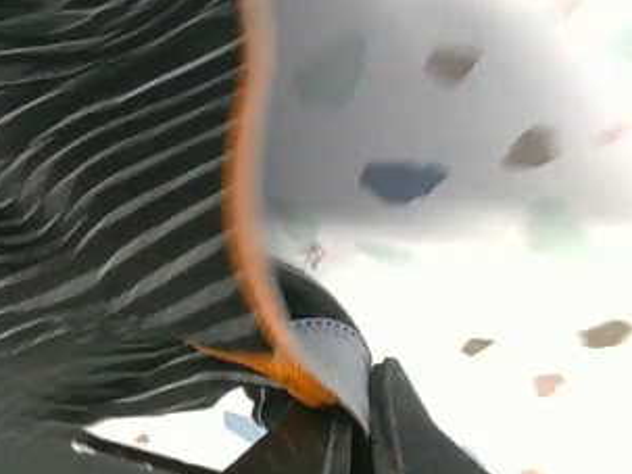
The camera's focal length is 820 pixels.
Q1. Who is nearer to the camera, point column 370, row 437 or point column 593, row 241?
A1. Point column 370, row 437.

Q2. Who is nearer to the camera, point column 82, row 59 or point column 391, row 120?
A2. Point column 391, row 120.

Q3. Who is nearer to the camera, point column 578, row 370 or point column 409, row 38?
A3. Point column 409, row 38.

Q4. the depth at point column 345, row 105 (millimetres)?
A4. 179mm.

